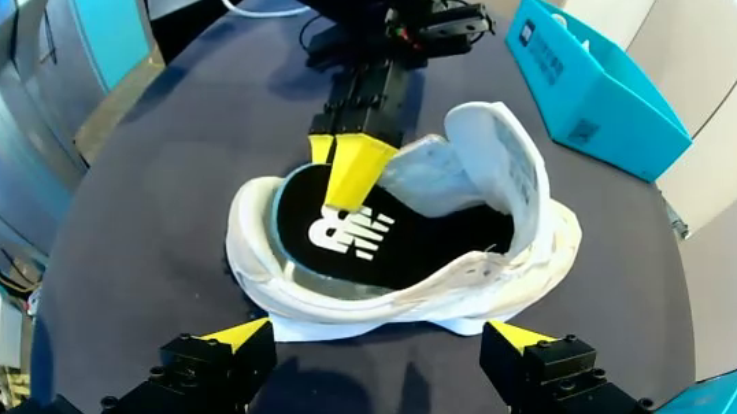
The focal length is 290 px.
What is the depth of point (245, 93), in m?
0.32
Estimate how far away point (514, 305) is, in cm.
19.3
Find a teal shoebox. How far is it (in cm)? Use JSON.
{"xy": [604, 111], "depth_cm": 29.4}
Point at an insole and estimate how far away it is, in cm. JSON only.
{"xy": [385, 246], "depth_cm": 17.0}
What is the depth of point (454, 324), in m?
0.21
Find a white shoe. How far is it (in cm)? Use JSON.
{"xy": [489, 162], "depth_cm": 14.1}
